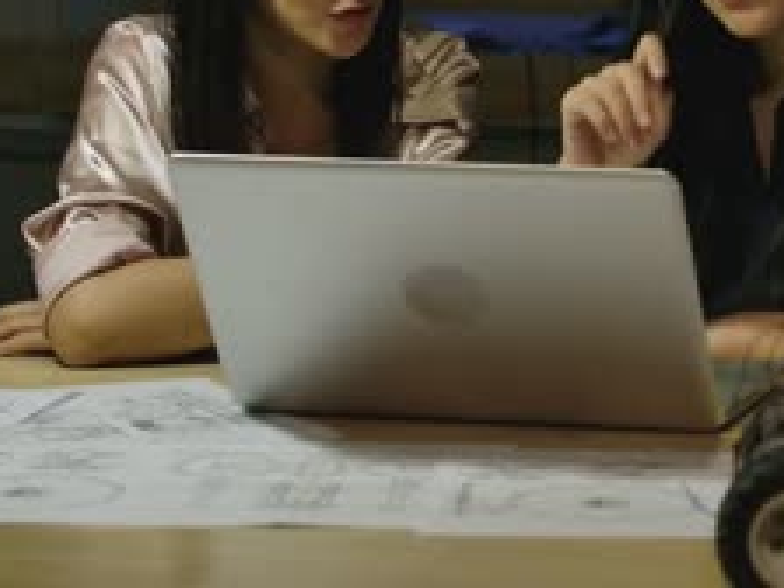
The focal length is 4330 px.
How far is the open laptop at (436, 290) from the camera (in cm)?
253.1
